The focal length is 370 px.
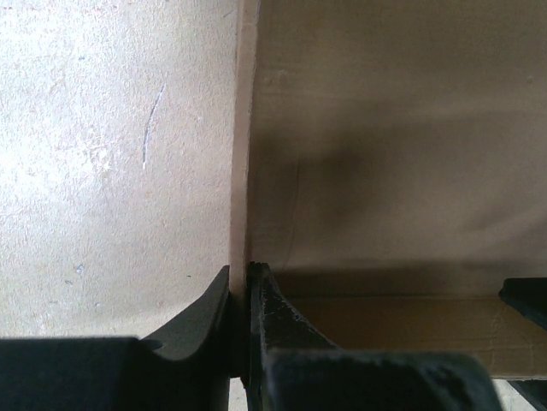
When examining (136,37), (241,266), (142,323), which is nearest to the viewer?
(241,266)

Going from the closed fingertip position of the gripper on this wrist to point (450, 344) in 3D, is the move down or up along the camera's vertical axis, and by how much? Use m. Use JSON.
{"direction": "down", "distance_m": 0.035}

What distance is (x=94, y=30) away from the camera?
0.478 feet

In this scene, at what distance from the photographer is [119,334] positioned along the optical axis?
16.8 cm

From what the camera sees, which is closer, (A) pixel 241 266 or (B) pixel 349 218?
(A) pixel 241 266

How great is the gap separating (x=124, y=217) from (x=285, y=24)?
10.9cm

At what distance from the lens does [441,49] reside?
0.558 feet

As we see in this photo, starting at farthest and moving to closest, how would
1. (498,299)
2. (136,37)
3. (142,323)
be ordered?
(498,299) → (142,323) → (136,37)

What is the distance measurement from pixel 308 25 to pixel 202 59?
0.05 m

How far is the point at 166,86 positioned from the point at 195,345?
11.7cm

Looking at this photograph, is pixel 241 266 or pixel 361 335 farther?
pixel 361 335

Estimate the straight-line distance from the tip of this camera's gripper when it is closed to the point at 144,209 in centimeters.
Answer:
5.4

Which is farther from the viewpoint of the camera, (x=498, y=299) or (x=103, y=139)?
(x=498, y=299)

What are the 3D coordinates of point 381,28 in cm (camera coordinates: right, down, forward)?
(4.8, -7.9, 16.4)

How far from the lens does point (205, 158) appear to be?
0.536 ft

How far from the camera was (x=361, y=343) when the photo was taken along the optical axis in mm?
154

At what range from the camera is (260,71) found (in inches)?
6.25

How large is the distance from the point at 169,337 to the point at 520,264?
0.653ft

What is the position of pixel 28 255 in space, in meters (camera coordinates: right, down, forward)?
(-0.105, 0.021, 0.154)

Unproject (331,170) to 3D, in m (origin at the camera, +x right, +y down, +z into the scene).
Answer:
(0.027, -0.016, 0.173)

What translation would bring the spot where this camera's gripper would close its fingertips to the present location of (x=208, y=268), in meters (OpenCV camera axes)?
(-0.020, 0.004, 0.024)

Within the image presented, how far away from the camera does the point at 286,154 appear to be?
0.551 ft

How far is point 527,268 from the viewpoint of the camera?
20.2 cm

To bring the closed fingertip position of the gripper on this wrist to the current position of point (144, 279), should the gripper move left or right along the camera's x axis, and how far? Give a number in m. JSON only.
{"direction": "left", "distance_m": 0.049}

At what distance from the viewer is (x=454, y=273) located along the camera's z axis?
0.641 ft

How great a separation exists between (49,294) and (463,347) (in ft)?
0.60

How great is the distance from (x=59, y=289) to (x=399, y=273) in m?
0.16
